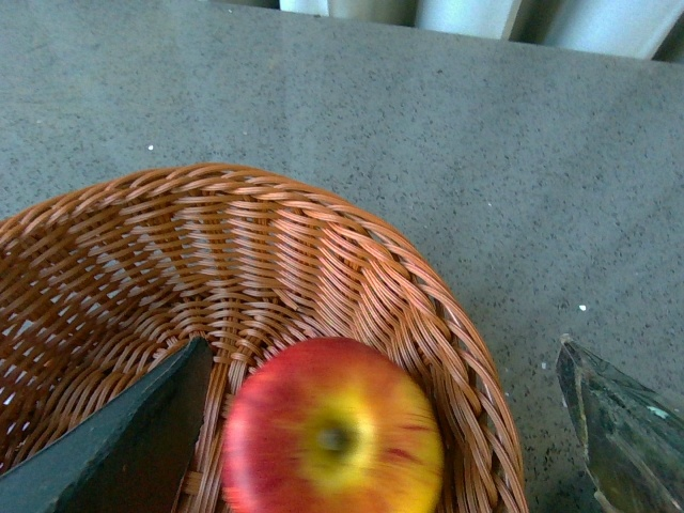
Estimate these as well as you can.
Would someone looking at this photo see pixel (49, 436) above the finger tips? no
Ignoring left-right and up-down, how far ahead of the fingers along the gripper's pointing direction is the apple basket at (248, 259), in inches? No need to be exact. 4 in
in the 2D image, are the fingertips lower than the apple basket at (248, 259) yes
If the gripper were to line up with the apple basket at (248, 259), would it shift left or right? left
